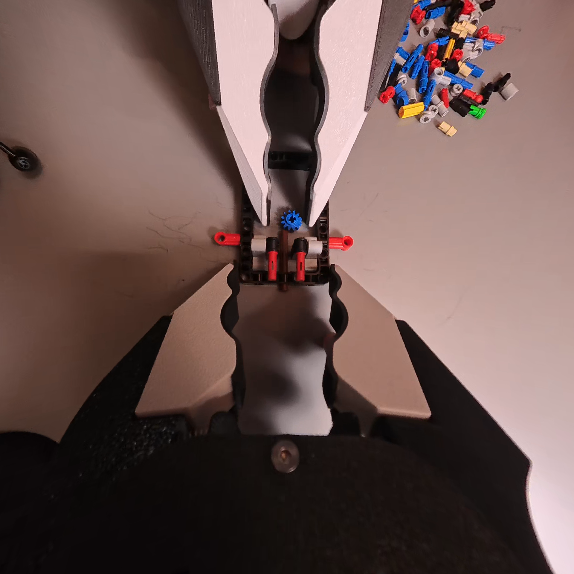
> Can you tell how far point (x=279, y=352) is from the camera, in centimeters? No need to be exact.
15
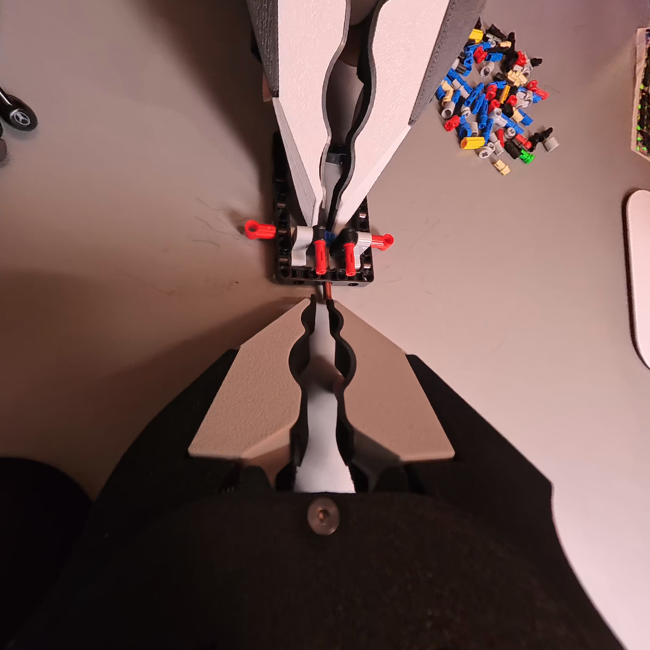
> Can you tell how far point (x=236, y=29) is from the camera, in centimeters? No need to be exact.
17
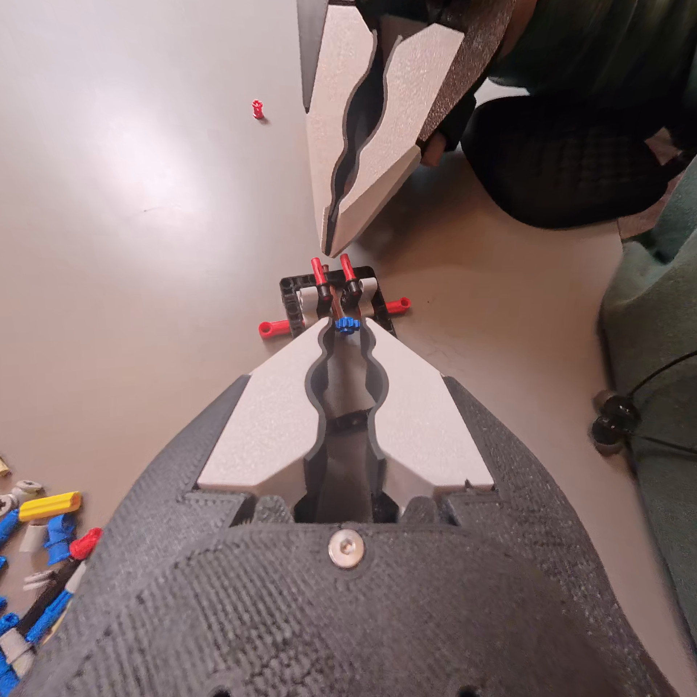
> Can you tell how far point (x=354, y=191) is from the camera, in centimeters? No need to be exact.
14
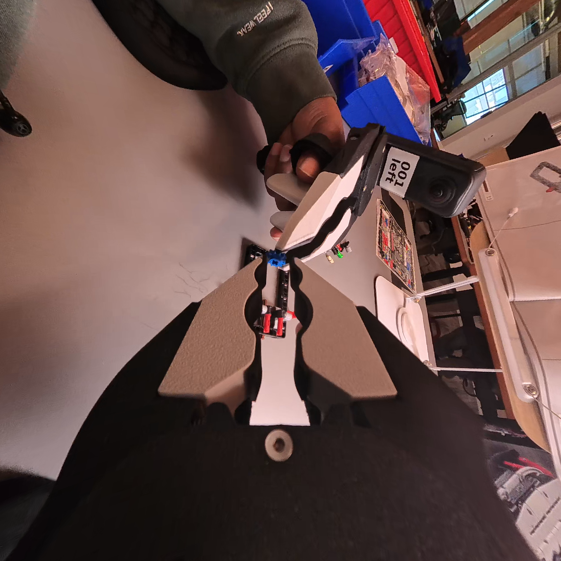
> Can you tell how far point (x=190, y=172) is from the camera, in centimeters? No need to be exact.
22
